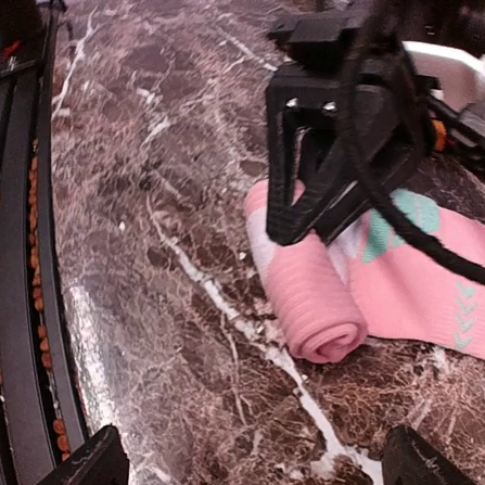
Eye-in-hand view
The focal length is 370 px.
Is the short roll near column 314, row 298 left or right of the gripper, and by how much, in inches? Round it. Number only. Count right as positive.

1

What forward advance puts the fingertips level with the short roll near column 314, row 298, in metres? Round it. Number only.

0.06

